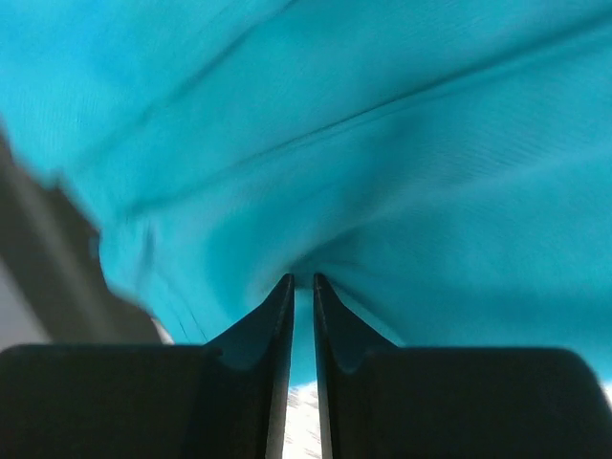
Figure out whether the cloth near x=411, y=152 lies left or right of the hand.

right

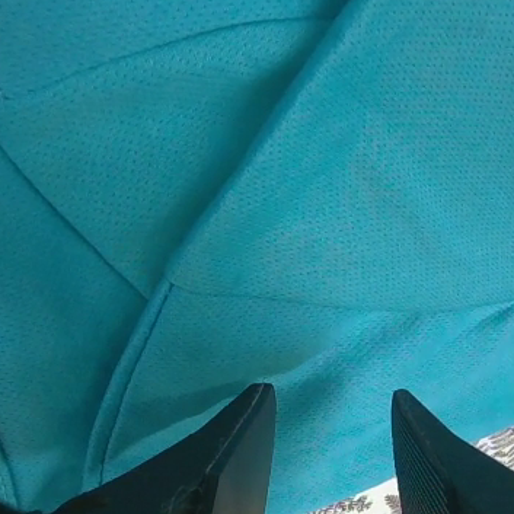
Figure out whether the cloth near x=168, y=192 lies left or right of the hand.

left

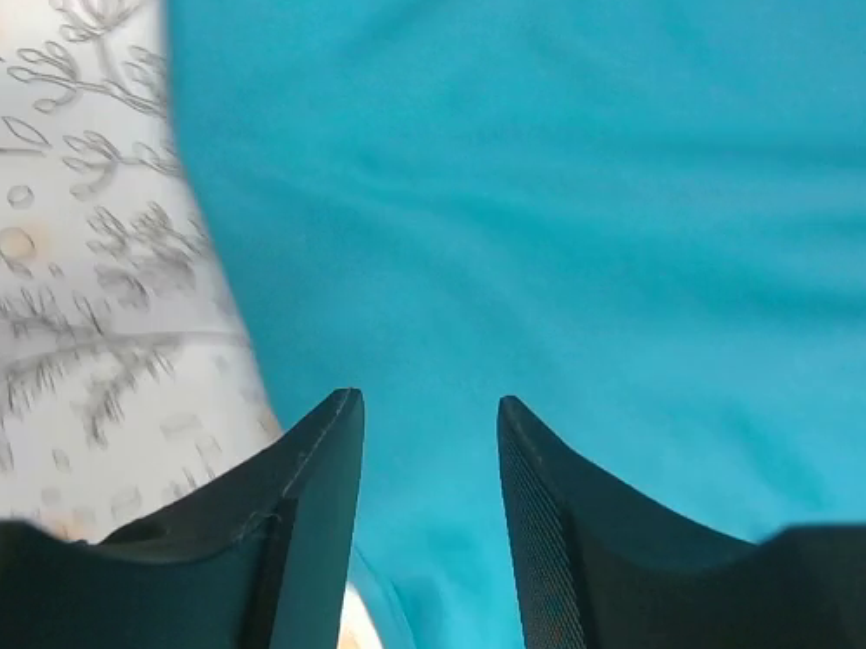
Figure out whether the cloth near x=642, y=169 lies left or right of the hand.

right

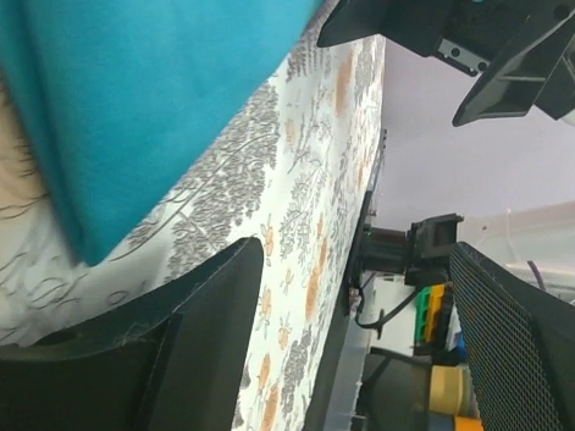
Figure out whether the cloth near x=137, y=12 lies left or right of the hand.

left

